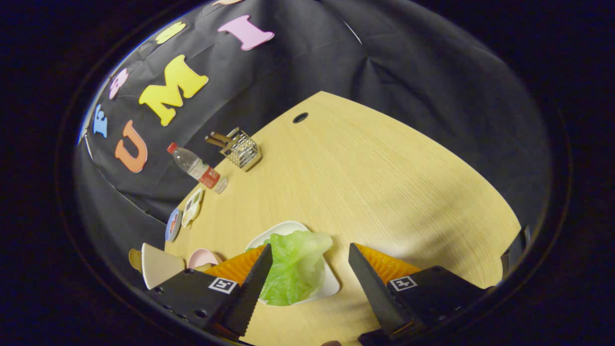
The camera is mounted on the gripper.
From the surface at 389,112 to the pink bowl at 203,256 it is 42.6 inches.
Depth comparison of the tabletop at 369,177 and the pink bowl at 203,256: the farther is the pink bowl.
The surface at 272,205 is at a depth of 11.7 inches.
